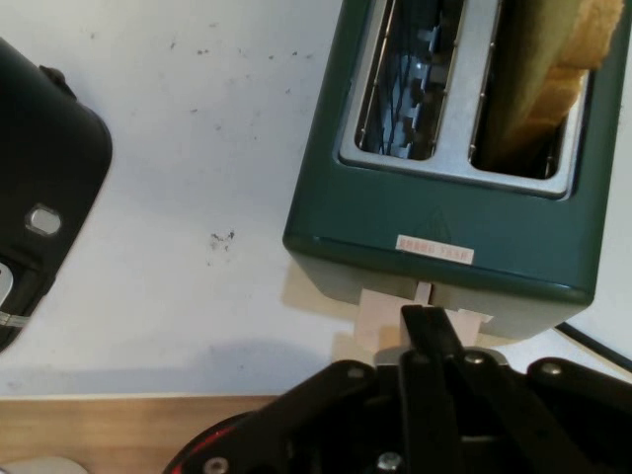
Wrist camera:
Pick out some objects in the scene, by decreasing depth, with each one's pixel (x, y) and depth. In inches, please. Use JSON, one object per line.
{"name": "green toaster", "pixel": [391, 195], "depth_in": 9.6}
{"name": "bread slice", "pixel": [546, 47], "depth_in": 9.4}

